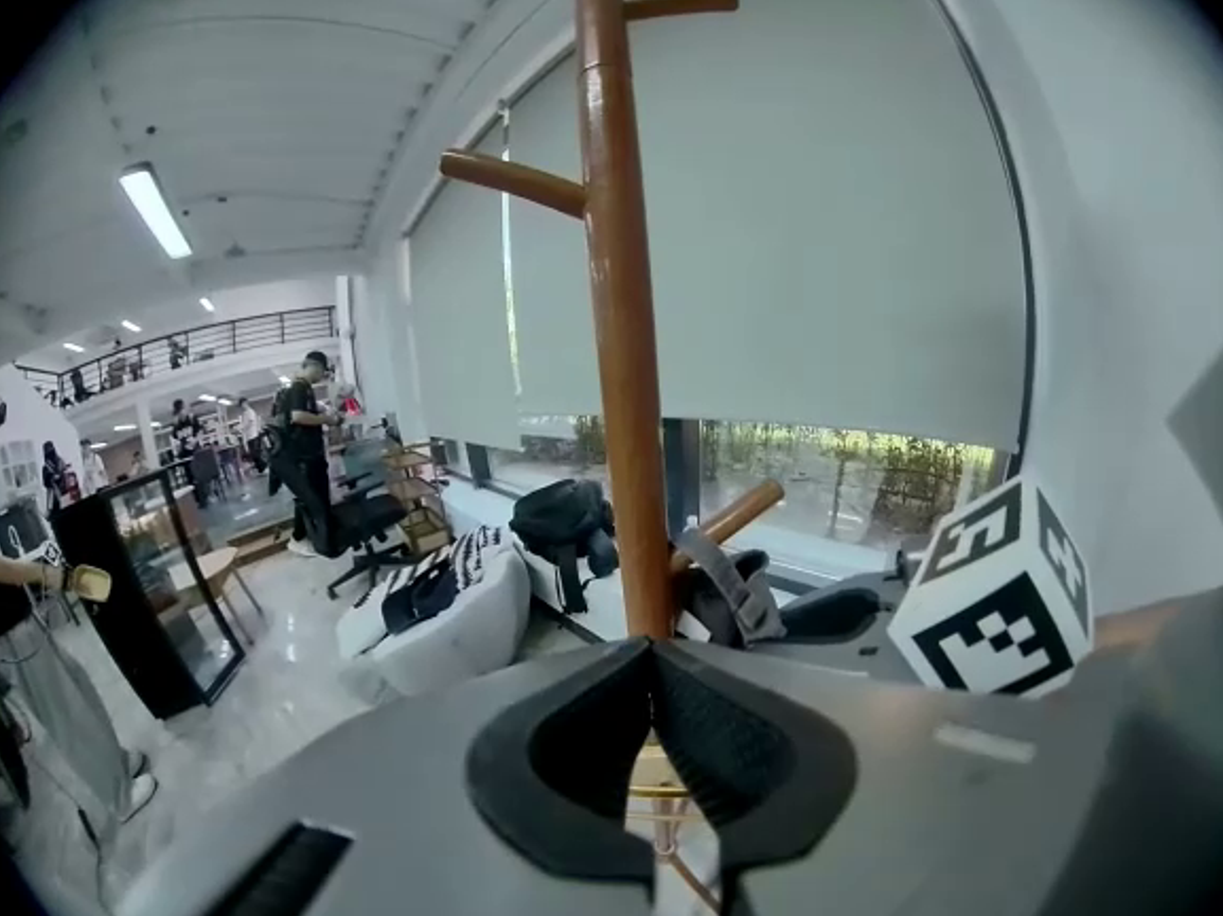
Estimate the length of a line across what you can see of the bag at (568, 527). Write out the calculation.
Actual size ≈ 38.1 cm
Edge pixels: (543, 489), (600, 576)
Size in pixels = sqrt((600 - 543)^2 + (576 - 489)^2) = 104 px
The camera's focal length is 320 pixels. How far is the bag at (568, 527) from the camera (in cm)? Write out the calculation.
Depth = focal length * actual size / size in pixels = 320 * 38.1 / 104 = 117.2 cm
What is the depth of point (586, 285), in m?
1.023
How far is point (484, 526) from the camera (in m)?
1.350
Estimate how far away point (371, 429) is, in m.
2.574
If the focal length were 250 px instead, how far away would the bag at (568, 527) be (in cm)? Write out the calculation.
Depth = focal length * actual size / size in pixels = 250 * 38.1 / 104 = 91.6 cm
